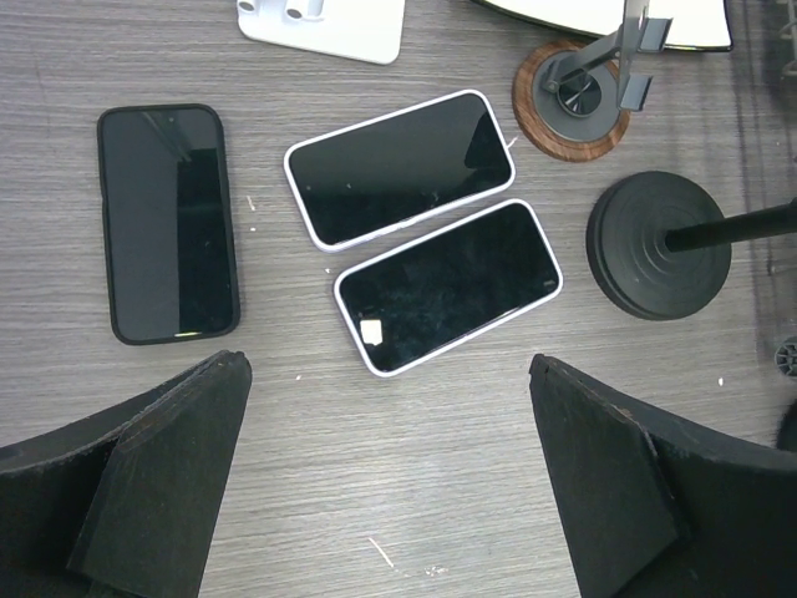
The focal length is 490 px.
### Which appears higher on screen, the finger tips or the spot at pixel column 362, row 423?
the finger tips

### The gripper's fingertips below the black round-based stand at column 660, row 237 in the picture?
yes

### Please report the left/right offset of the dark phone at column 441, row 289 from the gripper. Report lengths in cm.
3.2 centimetres to the right

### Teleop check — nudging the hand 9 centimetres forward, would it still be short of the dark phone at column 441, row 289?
yes

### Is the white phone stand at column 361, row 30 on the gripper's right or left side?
left

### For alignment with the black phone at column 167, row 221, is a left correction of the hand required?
yes

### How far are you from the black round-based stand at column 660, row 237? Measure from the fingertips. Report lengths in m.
approx. 0.283 metres

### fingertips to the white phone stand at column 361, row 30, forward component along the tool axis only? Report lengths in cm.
approx. 28.0 centimetres

